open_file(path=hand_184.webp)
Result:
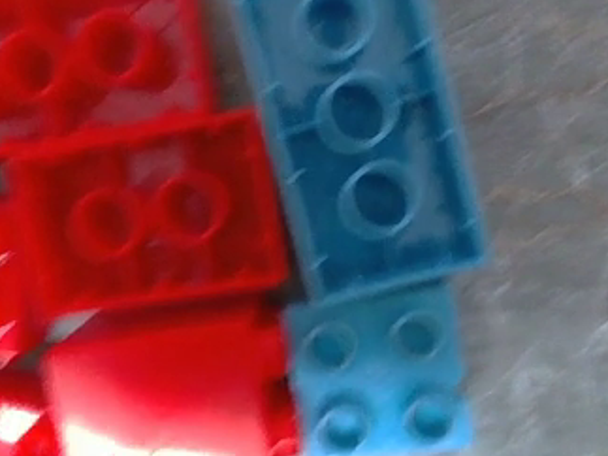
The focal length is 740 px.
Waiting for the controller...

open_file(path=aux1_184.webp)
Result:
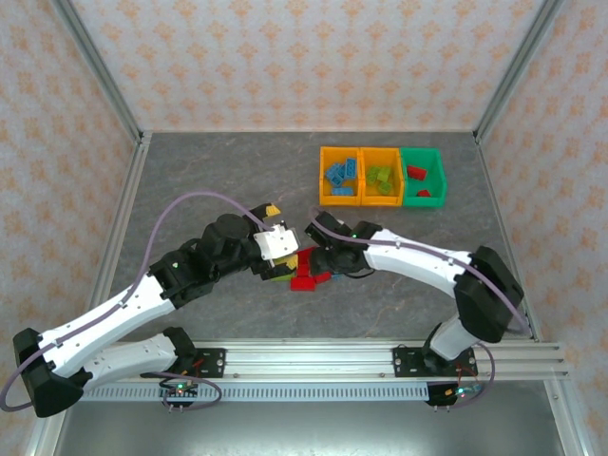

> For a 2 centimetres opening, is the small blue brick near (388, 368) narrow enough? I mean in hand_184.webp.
Nope
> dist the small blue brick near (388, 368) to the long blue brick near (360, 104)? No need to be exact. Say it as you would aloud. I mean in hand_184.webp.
Five centimetres
